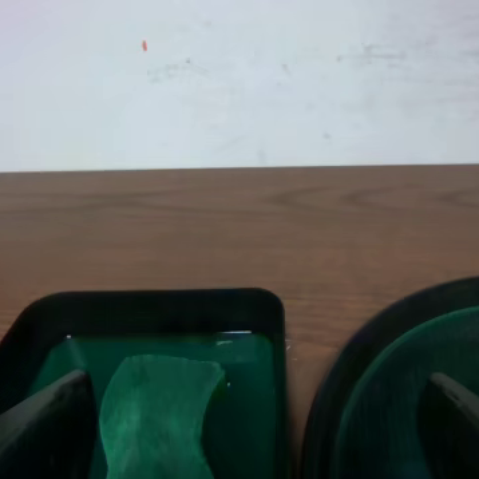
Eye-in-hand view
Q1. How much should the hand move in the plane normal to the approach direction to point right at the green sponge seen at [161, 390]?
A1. 0.056m left, 0.120m down

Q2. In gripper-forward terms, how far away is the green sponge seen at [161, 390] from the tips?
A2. around 0.121m

